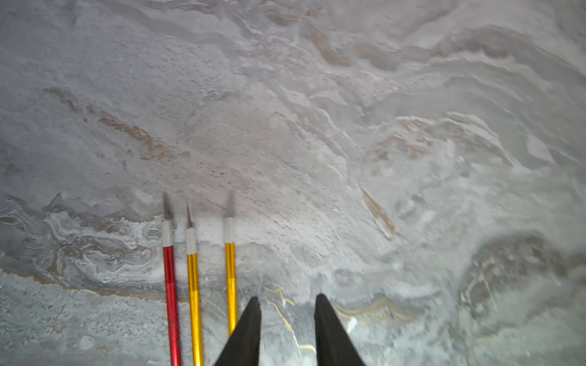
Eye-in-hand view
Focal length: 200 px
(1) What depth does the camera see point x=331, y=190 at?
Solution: 18.8 cm.
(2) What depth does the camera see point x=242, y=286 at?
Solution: 17.3 cm.
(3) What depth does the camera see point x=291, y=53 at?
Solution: 19.8 cm.
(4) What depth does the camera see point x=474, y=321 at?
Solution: 18.6 cm.
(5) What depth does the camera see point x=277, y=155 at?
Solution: 18.7 cm.
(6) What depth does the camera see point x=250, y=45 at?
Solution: 19.6 cm.
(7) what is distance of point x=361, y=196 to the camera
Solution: 19.0 cm.
